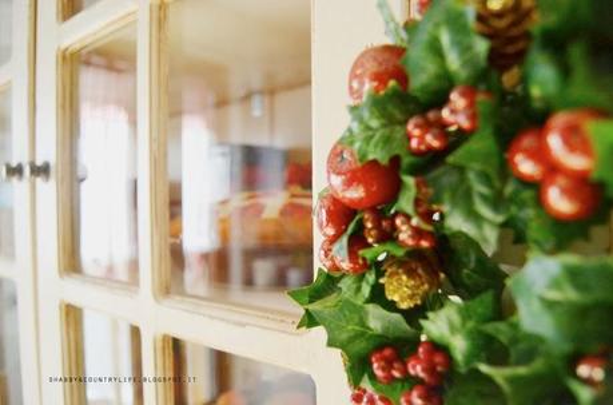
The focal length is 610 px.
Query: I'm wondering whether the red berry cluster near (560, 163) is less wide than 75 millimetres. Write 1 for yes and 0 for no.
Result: 1
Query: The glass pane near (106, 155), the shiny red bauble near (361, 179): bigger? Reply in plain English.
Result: It'd be the glass pane.
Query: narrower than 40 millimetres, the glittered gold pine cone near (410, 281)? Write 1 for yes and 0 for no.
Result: 1
